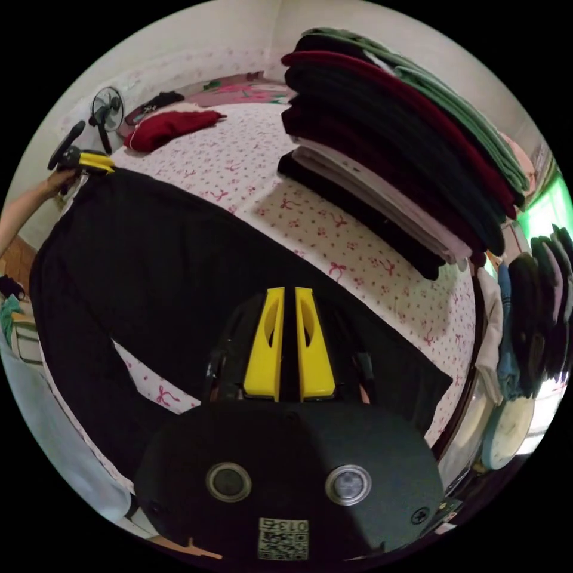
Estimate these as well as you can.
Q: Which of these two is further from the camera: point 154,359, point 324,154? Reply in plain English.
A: My answer is point 324,154.
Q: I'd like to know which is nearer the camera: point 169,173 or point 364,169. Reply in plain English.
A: Point 364,169, I think.
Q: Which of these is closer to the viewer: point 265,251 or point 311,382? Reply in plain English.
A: The closer one is point 311,382.
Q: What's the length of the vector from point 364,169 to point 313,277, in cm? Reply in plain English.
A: I get 16.0 centimetres.
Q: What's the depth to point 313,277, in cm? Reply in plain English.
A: Looks like 20.6 centimetres.
